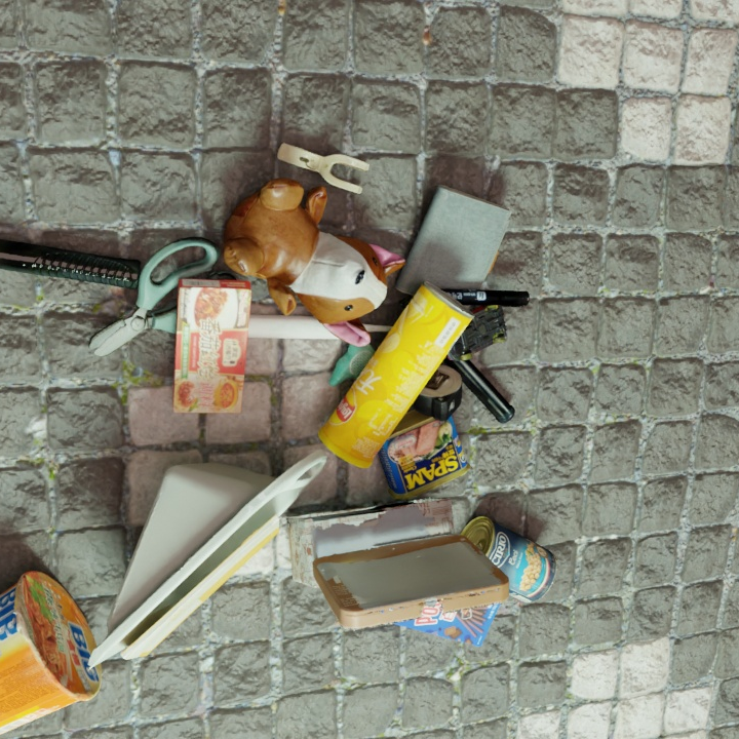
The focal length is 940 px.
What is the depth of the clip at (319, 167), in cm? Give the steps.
Opposite edges: (282, 143), (367, 170)
Actual span across the line of sight ≈ 9.8 cm
Apparent span = √((367 - 282)² + (170 - 143)²) = 89 px
Distance = focal length · actual span / apparent span = 940 · 9.8 / 89 = 103.5 cm
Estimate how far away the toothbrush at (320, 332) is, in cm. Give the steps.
Opposite edges: (248, 326), (389, 330)
Actual span across the line of sight ≈ 16.0 cm
Apparent span = √((389 - 248)² + (330 - 326)²) = 141 px
Distance = focal length · actual span / apparent span = 940 · 16.0 / 141 = 106.7 cm
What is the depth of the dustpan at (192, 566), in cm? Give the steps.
Opposite edges: (94, 667), (322, 449)
Actual span across the line of sight ≈ 33.1 cm
Apparent span = √((322 - 94)² + (667 - 449)²) = 315 px
Distance = focal length · actual span / apparent span = 940 · 33.1 / 315 = 98.8 cm
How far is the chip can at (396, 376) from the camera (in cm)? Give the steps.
Opposite edges: (450, 296), (339, 457)
Actual span across the line of sight ≈ 21.8 cm
Apparent span = √((450 - 339)² + (457 - 296)²) = 196 px
Distance = focal length · actual span / apparent span = 940 · 21.8 / 196 = 104.6 cm
